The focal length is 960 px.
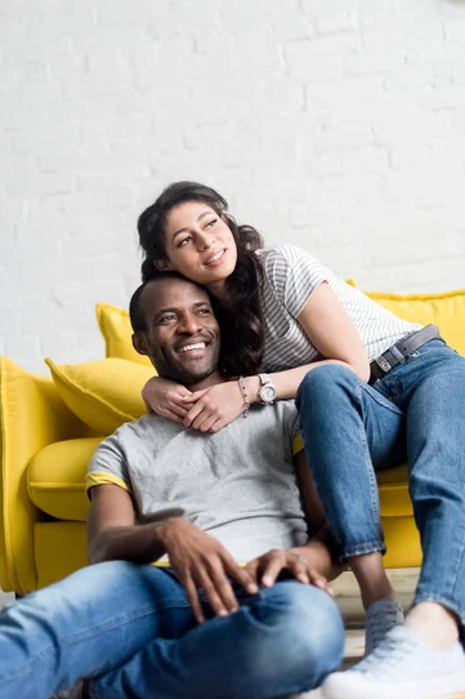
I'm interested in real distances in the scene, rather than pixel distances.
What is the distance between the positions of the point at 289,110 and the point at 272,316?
4.66 ft

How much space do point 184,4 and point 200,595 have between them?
2313 mm

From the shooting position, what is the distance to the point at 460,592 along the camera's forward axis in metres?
1.31

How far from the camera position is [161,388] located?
1.76 meters

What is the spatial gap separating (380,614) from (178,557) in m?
0.32

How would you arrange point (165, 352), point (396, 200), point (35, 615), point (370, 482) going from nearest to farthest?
point (35, 615), point (370, 482), point (165, 352), point (396, 200)

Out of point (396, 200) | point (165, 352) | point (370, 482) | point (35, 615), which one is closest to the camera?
point (35, 615)

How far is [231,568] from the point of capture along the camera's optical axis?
4.19 feet

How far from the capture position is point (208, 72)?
313cm

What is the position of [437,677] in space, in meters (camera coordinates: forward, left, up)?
(1.24, -0.27, -0.43)

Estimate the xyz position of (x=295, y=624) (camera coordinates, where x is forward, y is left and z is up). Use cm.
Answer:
(124, -8, -36)

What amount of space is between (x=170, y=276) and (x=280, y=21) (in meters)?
1.60

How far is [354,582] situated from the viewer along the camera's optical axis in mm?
2763

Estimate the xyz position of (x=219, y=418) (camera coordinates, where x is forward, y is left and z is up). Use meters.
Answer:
(1.67, 0.02, -0.12)

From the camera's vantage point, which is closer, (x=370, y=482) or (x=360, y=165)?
(x=370, y=482)

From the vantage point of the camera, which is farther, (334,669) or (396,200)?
(396,200)

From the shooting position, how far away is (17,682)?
1.14 metres

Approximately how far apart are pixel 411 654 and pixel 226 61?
2.33 metres

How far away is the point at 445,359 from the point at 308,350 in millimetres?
259

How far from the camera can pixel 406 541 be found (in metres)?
1.95

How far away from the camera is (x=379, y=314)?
1997mm

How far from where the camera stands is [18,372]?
229cm

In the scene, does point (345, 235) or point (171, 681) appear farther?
point (345, 235)
